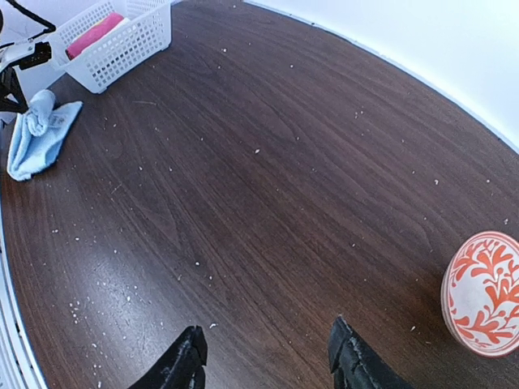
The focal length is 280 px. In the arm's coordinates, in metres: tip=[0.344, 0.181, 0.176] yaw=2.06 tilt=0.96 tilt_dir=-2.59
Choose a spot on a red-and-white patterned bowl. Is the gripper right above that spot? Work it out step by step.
Red-and-white patterned bowl: pixel (480, 287)
Spot straight below the gripper: (283, 340)
Offset right in the picture ≈ 0.206 m
Offset up in the picture ≈ 0.022 m
Picture right, in the arm's axes = (cos(yaw), sin(yaw)) = (cos(2.06), sin(2.06)) = (-0.470, 0.883)
Picture up, in the arm's axes = (-sin(yaw), cos(yaw)) = (-0.883, -0.470)
Move = offset right · picture right + offset up · picture up = 0.206 · (-0.470, 0.883) + 0.022 · (-0.883, -0.470) = (-0.116, 0.172) m
Target = tip + move = (0.344, 0.181) + (-0.116, 0.172) = (0.228, 0.353) m
Length of the move = √((-0.116)² + 0.172²) = 0.207 m
Lined up (within 0.02 m)? 0.207 ≥ 0.02, so no
